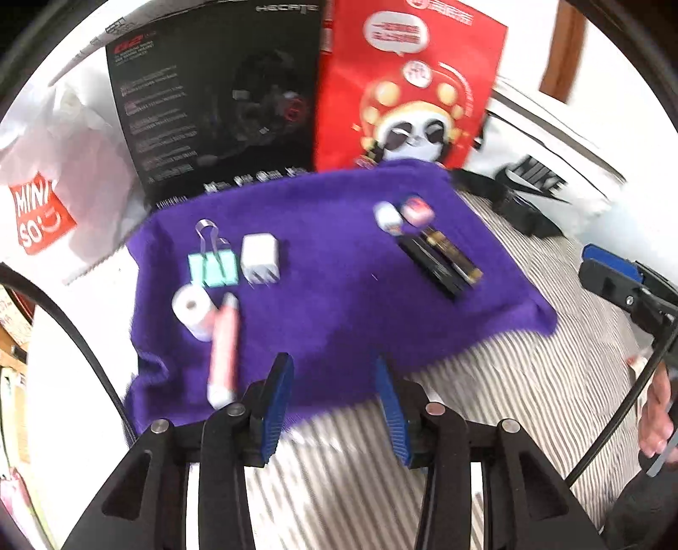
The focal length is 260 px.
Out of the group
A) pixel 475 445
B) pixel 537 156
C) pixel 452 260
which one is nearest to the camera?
pixel 475 445

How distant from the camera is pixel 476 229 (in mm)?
241

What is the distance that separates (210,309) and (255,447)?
0.429 ft

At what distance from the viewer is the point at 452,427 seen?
0.065 meters

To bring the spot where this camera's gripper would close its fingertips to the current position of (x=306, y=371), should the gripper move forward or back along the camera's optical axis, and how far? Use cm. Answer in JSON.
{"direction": "forward", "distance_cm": 4.6}

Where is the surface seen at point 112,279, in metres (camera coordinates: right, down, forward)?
(-0.246, -0.016, 0.208)

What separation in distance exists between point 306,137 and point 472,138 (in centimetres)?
23.9

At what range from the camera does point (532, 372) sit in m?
0.186

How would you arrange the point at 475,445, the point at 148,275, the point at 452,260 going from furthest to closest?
the point at 452,260
the point at 148,275
the point at 475,445

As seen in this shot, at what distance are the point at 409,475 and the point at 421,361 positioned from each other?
0.087 meters

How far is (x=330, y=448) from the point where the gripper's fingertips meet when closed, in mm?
72

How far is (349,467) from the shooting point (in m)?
0.145

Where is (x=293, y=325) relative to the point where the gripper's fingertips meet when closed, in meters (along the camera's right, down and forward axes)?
(-0.031, -0.010, 0.064)

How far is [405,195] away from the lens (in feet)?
0.926

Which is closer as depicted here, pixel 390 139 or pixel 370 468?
pixel 370 468

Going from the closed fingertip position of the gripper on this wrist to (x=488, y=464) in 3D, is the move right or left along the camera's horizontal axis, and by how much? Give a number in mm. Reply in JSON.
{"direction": "right", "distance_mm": 50}

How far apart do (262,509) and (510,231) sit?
41.3 centimetres

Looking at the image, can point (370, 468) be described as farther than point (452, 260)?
No

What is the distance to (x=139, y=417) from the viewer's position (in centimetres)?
11.2

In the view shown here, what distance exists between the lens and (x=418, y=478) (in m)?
0.140

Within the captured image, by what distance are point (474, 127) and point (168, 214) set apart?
0.398m

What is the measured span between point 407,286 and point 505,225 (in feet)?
0.716

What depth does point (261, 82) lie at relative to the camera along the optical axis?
0.595ft

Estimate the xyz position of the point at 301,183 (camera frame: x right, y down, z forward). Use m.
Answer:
(-0.034, -0.113, 0.248)

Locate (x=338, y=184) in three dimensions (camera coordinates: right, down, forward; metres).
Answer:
(0.004, -0.117, 0.260)

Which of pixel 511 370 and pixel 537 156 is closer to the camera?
pixel 511 370

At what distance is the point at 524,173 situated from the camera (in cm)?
28.1
